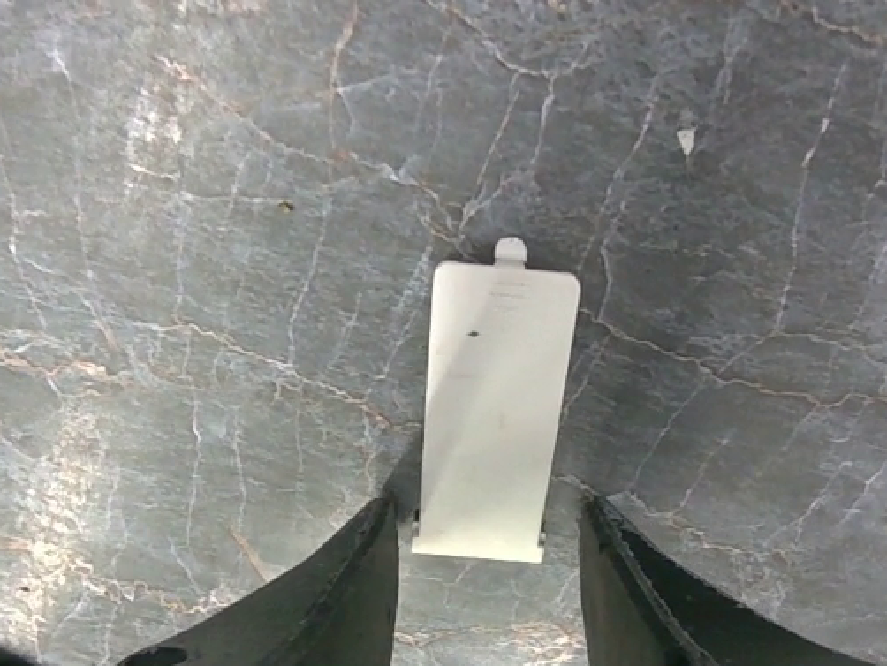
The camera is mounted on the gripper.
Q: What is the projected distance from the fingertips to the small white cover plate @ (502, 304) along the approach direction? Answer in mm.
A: 14mm
